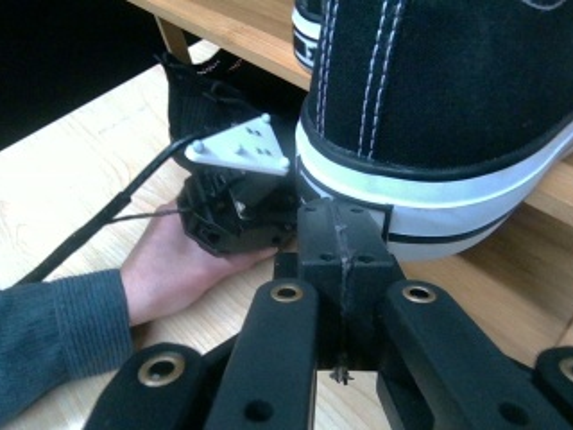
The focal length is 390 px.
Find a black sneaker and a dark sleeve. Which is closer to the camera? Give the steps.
Black sneaker: at (464, 104), depth: about 11.7 cm
Dark sleeve: at (6, 343), depth: about 25.0 cm
Comparison: 11.7 < 25.0
Closer to the camera: black sneaker
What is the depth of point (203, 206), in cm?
27.2
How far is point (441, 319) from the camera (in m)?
0.07
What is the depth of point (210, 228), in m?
0.27
